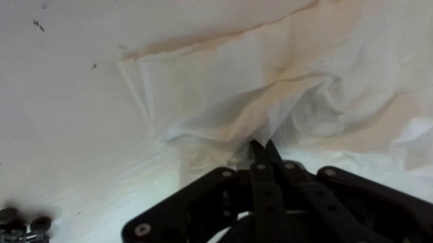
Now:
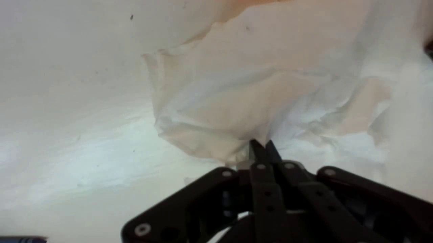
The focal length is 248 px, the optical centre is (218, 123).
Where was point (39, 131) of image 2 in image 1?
[135, 201]
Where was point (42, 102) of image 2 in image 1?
[140, 168]
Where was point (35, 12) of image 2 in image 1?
[137, 76]
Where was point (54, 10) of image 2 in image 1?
[156, 70]
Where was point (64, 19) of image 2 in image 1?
[166, 76]
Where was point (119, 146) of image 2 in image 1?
hidden
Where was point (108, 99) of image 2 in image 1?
[210, 154]
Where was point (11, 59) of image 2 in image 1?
[111, 127]
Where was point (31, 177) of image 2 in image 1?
out of view
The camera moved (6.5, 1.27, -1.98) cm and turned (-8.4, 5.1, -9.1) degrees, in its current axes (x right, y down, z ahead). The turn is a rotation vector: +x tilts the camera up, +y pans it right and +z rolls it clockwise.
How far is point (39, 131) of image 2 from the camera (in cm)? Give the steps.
Match in image 1: (135, 201)
Lens distortion: small
With the camera's turn undone = (135, 201) rotated by (8.4, -5.1, 9.1) degrees = (104, 149)
Disparity in x = 104 − 39 = 65 px
Pixels from centre = 104 − 218 = -114 px
Depth = (focal length × move right − pixels from centre × move ahead) ÷ disparity = (248 × 6.5 − (-114) × (-1.98)) ÷ 65 = (1612 − 225.72) ÷ 65 = 1386.28 ÷ 65 = 21.3 cm
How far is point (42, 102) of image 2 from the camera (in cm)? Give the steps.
Match in image 1: (140, 168)
Lens distortion: small
With the camera's turn undone = (140, 168) rotated by (8.4, -5.1, 9.1) degrees = (113, 117)
Disparity in x = 113 − 42 = 71 px
Pixels from centre = 113 − 218 = -105 px
Depth = (focal length × move right − pixels from centre × move ahead) ÷ disparity = (248 × 6.5 − (-105) × (-1.98)) ÷ 71 = (1612 − 207.9) ÷ 71 = 1404.1 ÷ 71 = 19.8 cm
